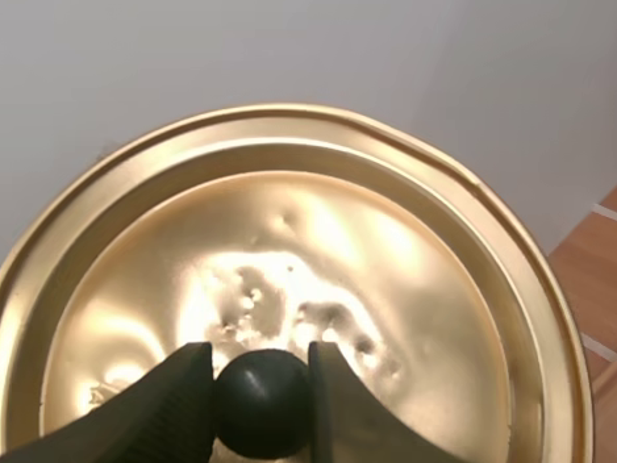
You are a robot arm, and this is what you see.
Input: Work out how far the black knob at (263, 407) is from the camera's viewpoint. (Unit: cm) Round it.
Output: The estimated depth of the black knob at (263, 407) from the camera is 12 centimeters.
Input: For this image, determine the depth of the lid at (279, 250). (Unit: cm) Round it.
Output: In this image, the depth of the lid at (279, 250) is roughly 15 centimeters.
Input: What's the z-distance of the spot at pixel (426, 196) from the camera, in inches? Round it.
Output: Along the camera's viewing axis, the spot at pixel (426, 196) is 6 inches out.
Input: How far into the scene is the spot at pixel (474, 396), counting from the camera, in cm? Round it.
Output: The distance from the camera to the spot at pixel (474, 396) is 14 centimeters.
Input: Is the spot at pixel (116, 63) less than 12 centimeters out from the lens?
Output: no
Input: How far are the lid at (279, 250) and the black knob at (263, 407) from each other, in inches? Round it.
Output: Straight-line distance, the lid at (279, 250) to the black knob at (263, 407): 2 inches.
